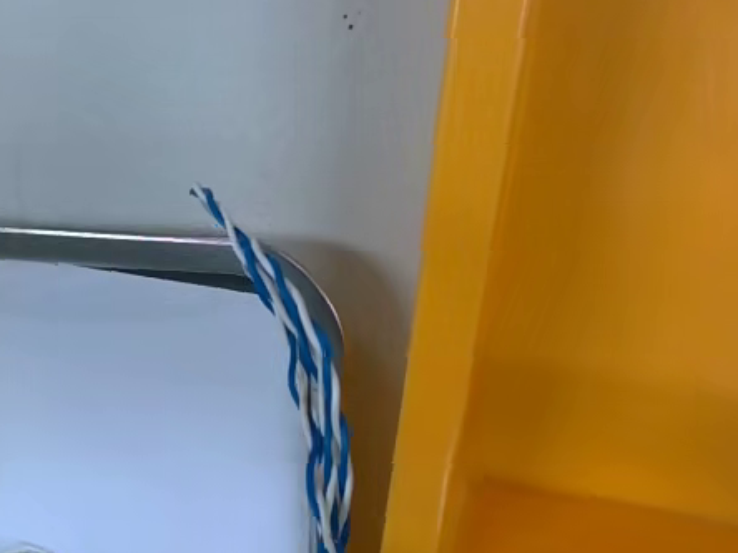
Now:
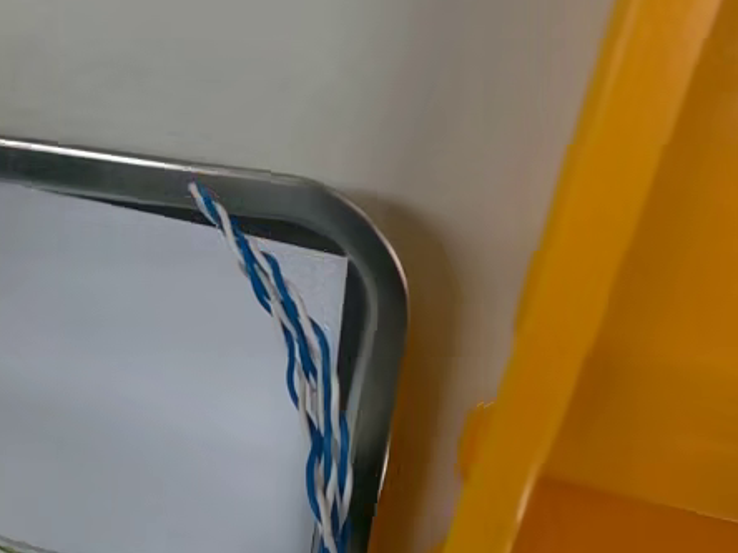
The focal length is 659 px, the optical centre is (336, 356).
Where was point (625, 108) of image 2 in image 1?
[455, 169]
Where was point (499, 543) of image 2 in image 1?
[425, 544]
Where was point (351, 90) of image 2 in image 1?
[288, 153]
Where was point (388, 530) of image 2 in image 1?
[376, 536]
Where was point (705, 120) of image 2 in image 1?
[602, 146]
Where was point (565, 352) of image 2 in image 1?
[448, 375]
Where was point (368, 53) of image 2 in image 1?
[297, 121]
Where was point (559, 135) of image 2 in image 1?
hidden
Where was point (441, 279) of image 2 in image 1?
[389, 308]
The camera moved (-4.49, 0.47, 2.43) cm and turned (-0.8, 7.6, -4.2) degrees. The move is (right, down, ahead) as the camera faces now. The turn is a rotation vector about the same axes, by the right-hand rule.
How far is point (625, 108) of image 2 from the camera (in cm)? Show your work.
In image 1: (455, 169)
Lens distortion: small
Without the rotation = (455, 169) rotated by (0.8, -7.6, 4.2) degrees = (380, 168)
Parallax in x = 380 - 625 = -245 px
Pixels from centre = 380 - 336 = 44 px
Depth = (focal length × move right - pixels from centre × move ahead) / parallax = (659 × (-4.49) - 44 × 2.43) / (-245) = (-2958.91 - 106.92) / (-245) = -3065.83 / (-245) = 12.5 cm
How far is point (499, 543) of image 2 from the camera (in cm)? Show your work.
In image 1: (425, 544)
Lens distortion: small
Without the rotation = (425, 544) rotated by (0.8, -7.6, 4.2) degrees = (323, 535)
Parallax in x = 323 - 499 = -176 px
Pixels from centre = 323 - 336 = -13 px
Depth = (focal length × move right - pixels from centre × move ahead) / parallax = (659 × (-4.49) - (-13) × 2.43) / (-176) = (-2958.91 - (-31.59)) / (-176) = -2927.32 / (-176) = 16.6 cm
